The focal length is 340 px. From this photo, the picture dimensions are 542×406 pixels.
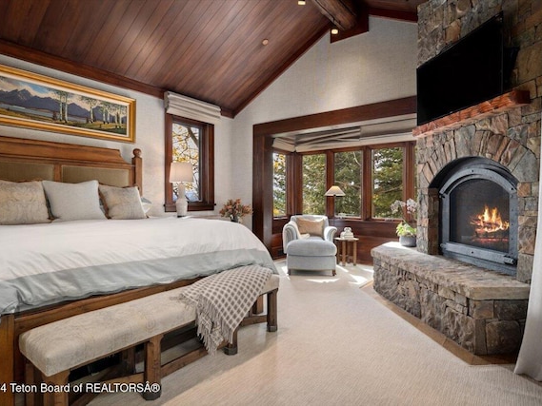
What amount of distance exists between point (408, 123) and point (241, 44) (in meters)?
2.83

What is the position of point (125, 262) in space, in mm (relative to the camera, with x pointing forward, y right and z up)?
(2357, -1000, -412)

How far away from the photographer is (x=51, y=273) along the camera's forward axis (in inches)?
78.6

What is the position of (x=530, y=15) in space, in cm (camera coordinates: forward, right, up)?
(249, 191, 138)

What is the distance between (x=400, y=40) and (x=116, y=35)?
343 cm

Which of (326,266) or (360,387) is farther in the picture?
(326,266)

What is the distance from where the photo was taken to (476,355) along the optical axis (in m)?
2.42

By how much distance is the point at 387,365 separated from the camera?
2.27 meters

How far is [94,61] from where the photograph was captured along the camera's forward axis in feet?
13.6

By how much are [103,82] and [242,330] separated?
3517 millimetres

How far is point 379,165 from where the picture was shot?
6279 mm

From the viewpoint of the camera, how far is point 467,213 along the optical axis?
330 cm

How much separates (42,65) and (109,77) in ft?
2.43

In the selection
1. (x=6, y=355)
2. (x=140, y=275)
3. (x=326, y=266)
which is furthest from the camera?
(x=326, y=266)

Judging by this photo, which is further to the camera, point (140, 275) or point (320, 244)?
point (320, 244)

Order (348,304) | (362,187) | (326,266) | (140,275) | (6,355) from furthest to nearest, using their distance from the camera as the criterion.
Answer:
1. (362,187)
2. (326,266)
3. (348,304)
4. (140,275)
5. (6,355)

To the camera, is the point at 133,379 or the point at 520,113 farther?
the point at 520,113

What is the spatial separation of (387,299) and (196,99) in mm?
4031

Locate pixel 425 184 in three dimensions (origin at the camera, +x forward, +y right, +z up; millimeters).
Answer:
(3653, 1662, 194)

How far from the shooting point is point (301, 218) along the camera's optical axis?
5763 mm

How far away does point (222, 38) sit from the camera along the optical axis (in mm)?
4591

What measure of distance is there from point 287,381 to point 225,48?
4.29 meters

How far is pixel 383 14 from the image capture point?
4.45m
